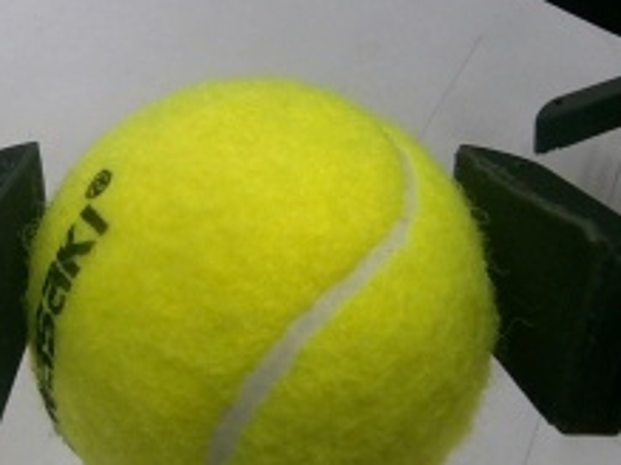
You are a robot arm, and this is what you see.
Prompt: Give the pixel coordinates of the tennis ball.
Response: (259,313)

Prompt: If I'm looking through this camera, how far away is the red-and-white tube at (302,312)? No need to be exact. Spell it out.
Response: no red-and-white tube in this image

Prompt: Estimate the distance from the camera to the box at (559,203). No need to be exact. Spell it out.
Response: box not visible

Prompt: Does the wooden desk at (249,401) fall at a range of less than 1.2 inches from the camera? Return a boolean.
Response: no wooden desk visible

